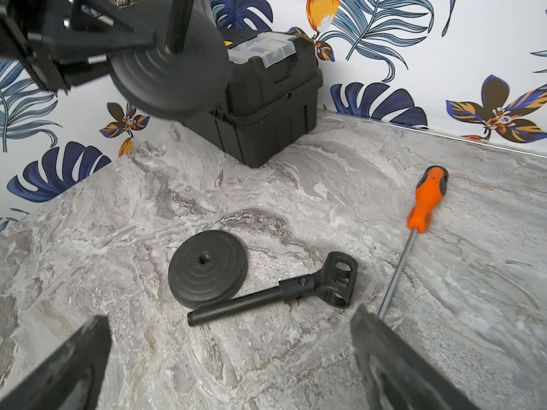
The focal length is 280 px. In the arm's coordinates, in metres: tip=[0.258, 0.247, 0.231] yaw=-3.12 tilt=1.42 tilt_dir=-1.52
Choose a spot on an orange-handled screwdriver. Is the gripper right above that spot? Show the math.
Orange-handled screwdriver: at (433, 184)
Where the gripper would land: below the image
Error right in the image ≈ 0.236 m
Error up in the image ≈ 0.254 m
Image right, in the arm's axes = (cos(yaw), sin(yaw)) = (cos(-3.12), sin(-3.12)) = (-1.000, -0.022)
Image up, in the arm's axes = (-sin(yaw), cos(yaw)) = (0.022, -1.000)
Move = error right * image right + error up * image up = 0.236 * (-1.000, -0.022) + 0.254 * (0.022, -1.000) = (-0.230, -0.259) m
New position = tip + move = (0.258, 0.247) + (-0.230, -0.259) = (0.028, -0.012) m
Distance to move = sqrt((-0.230)^2 + (-0.259)^2) = 0.346 m
Lined up (within 0.02 m)? 0.346 >= 0.02, so no
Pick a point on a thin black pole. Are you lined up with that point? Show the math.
Thin black pole: at (174, 37)
Where the gripper would land: below the image
Error right in the image ≈ -0.043 m
Error up in the image ≈ 0.202 m
Image right, in the arm's axes = (cos(yaw), sin(yaw)) = (cos(-3.12), sin(-3.12)) = (-1.000, -0.022)
Image up, in the arm's axes = (-sin(yaw), cos(yaw)) = (0.022, -1.000)
Move = error right * image right + error up * image up = -0.043 * (-1.000, -0.022) + 0.202 * (0.022, -1.000) = (0.047, -0.201) m
New position = tip + move = (0.258, 0.247) + (0.047, -0.201) = (0.305, 0.046) m
Distance to move = sqrt(0.047^2 + (-0.201)^2) = 0.206 m
Lined up (within 0.02 m)? 0.206 >= 0.02, so no
